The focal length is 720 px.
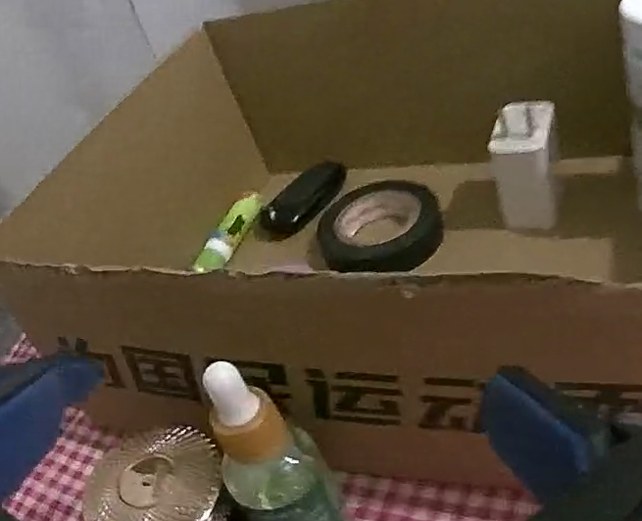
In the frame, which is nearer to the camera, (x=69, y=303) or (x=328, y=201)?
(x=69, y=303)

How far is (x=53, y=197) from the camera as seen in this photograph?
0.32 m

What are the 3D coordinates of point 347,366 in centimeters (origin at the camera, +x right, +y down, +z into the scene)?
(0.9, 3.4, 23.1)

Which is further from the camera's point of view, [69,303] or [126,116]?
[126,116]

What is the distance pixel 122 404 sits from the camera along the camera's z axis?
313 mm

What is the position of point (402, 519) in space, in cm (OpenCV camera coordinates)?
(3.1, 9.7, 26.2)

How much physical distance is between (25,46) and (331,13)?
1.13 m

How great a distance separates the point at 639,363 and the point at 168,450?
0.17 metres

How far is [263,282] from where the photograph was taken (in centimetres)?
21.6

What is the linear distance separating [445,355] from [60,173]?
0.683 feet

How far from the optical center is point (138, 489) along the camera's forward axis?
0.841ft

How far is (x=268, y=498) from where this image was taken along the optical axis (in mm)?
227

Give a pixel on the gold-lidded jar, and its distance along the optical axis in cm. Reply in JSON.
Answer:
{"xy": [154, 488], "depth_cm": 25.5}

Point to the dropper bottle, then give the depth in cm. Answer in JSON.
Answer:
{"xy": [276, 478], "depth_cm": 22.7}

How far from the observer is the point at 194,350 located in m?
0.26

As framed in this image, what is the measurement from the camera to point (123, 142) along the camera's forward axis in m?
0.37

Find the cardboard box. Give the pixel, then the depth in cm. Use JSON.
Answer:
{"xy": [419, 351], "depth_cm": 21.4}

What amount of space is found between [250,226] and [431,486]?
0.727ft

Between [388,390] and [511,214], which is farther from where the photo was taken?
[511,214]

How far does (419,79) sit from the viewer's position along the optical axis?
404 mm
